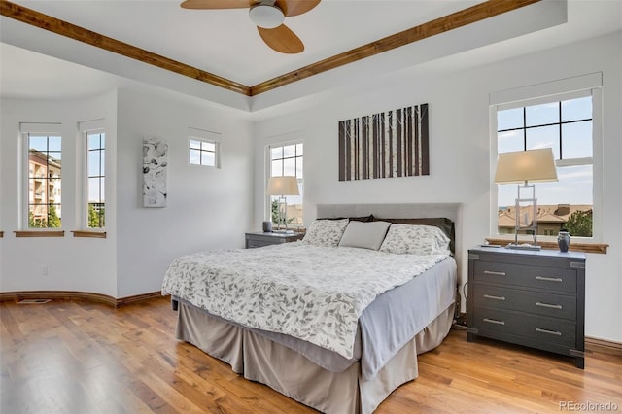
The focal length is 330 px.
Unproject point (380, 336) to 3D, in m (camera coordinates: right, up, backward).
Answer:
(0.37, -0.68, -1.72)

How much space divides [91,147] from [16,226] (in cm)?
135

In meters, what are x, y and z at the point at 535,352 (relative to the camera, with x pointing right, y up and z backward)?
(1.75, -1.13, -2.54)

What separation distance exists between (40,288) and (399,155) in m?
4.73

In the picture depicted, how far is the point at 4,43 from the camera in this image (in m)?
2.68

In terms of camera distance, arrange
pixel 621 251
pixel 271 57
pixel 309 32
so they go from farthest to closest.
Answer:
pixel 271 57, pixel 309 32, pixel 621 251

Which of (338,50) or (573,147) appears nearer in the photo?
(573,147)

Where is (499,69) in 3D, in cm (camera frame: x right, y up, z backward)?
(178, 130, -309)

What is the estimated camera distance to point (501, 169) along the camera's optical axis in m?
2.72

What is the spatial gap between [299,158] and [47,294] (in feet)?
12.1

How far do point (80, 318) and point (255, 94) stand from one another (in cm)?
344

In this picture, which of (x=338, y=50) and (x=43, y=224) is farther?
(x=43, y=224)

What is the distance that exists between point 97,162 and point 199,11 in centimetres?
256

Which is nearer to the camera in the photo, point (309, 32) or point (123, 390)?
point (123, 390)

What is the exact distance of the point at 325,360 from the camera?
1661 mm

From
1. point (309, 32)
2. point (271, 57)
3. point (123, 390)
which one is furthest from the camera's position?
point (271, 57)

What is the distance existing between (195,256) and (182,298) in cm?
36

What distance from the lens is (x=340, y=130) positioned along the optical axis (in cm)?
423

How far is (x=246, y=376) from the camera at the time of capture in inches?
84.8

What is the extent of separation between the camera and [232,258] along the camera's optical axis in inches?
104

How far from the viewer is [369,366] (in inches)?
63.5

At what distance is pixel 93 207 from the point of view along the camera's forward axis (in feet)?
13.9

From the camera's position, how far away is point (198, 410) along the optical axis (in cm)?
183
